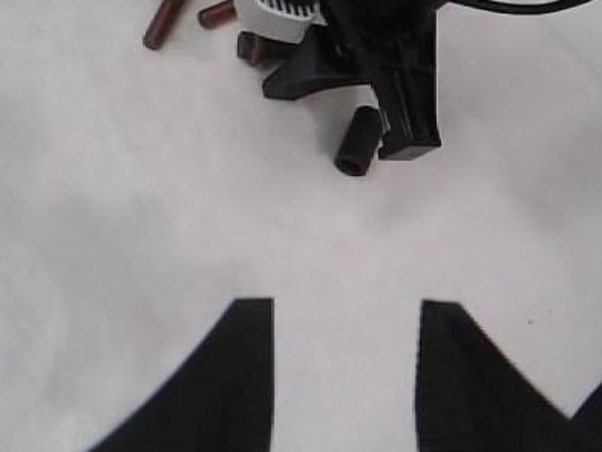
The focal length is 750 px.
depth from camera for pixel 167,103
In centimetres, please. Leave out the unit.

35.9

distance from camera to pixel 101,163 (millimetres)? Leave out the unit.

341

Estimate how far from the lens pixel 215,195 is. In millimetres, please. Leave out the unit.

351

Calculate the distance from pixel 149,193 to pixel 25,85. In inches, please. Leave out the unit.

2.9

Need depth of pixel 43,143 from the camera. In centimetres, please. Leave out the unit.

33.6

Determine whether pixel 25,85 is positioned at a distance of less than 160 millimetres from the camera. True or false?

false

